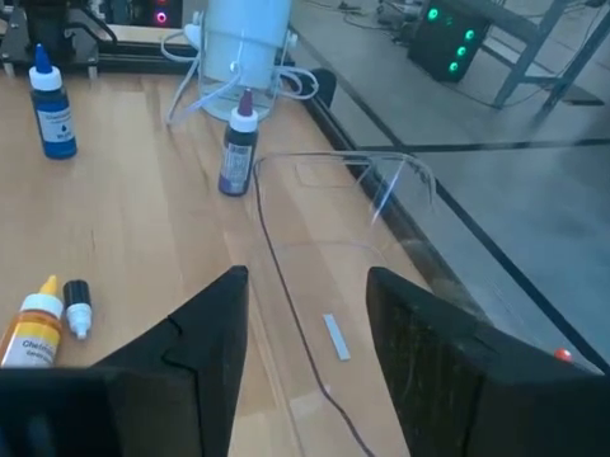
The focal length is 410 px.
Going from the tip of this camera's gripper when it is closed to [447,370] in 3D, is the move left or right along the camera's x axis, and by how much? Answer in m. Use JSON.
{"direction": "right", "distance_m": 0.023}

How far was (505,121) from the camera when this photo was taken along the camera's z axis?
125.47 inches

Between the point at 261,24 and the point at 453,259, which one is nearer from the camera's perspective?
the point at 453,259

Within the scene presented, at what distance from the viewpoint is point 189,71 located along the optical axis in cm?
62.3

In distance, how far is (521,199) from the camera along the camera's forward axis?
2.42 metres

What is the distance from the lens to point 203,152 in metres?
0.51

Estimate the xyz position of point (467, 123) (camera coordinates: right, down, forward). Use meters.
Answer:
(1.121, -0.730, 3.001)

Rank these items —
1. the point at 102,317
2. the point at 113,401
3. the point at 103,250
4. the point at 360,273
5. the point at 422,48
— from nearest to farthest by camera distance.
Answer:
the point at 113,401 < the point at 102,317 < the point at 103,250 < the point at 360,273 < the point at 422,48

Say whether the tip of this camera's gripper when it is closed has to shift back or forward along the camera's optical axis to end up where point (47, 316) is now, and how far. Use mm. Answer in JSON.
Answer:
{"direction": "forward", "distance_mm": 165}

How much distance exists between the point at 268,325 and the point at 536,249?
6.928 feet

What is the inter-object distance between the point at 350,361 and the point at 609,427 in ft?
1.04

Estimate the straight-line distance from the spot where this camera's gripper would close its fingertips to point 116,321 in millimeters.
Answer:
262

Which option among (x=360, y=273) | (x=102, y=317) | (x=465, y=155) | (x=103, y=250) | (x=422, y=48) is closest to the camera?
(x=102, y=317)

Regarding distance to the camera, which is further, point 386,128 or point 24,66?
point 386,128

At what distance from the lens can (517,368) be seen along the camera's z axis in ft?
0.21

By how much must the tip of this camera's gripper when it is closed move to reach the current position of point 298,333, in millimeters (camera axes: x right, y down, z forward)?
(-7, 70, 245)

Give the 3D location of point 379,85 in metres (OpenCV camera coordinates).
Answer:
(0.547, -1.065, 3.159)

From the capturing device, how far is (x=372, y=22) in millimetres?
4130

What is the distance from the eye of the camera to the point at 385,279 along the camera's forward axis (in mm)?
100

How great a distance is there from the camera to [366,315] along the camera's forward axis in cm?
38.8

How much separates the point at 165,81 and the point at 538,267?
1942 millimetres

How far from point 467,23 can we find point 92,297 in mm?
3652

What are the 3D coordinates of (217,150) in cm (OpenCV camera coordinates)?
(-11.1, -9.9, 51.9)

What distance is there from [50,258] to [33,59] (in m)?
0.35

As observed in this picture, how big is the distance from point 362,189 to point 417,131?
93.95 inches

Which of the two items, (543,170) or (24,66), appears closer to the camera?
(24,66)

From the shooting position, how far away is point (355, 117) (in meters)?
2.72
